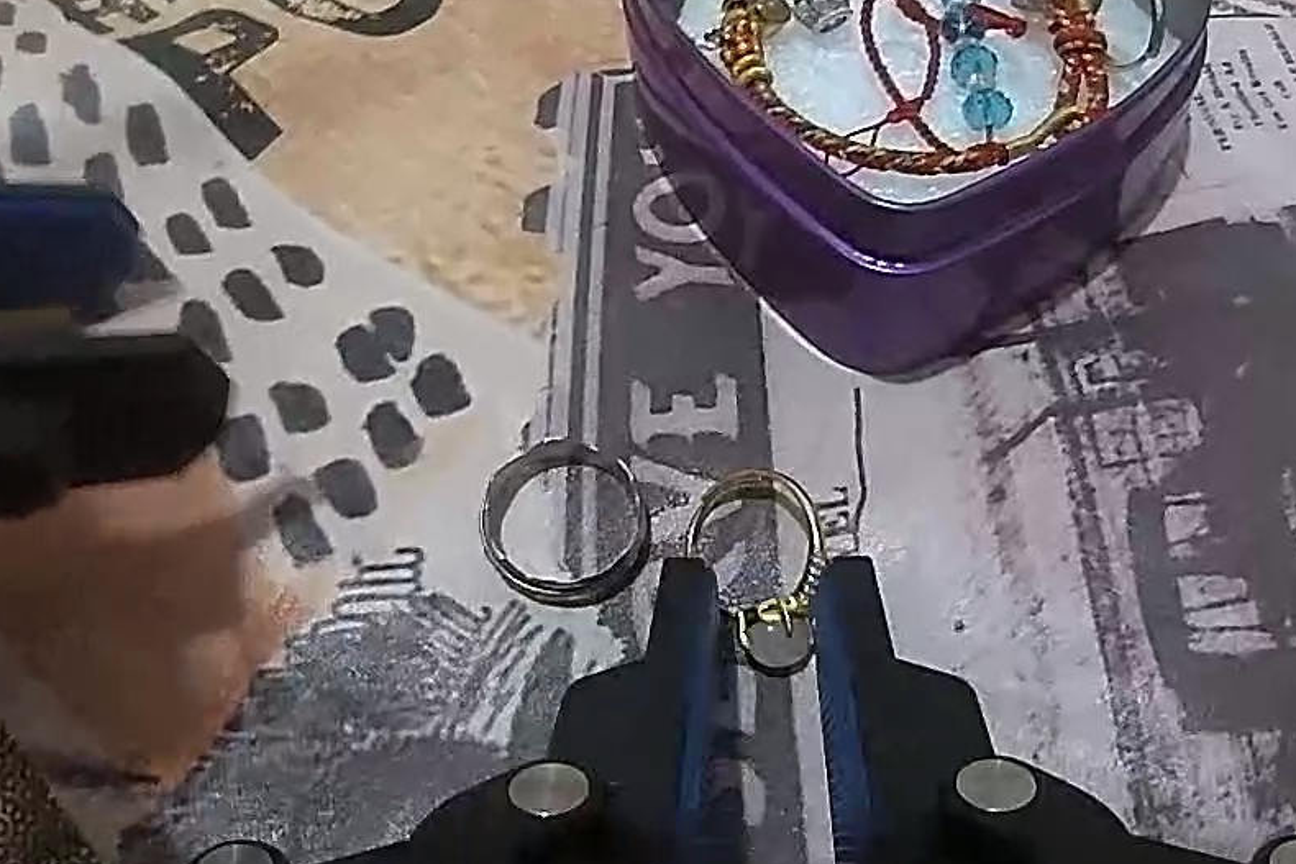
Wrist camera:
Is the jewelry at column 548, row 454 less wide than 0.051 m? -> Yes
Image question: is the purple tin at column 894, row 286 up or down from the jewelry at column 548, row 454? -> Up
For the purple tin at column 894, row 286, the stationary target, which direction must the jewelry at column 548, row 454 be moved horizontally in the image? -> Right
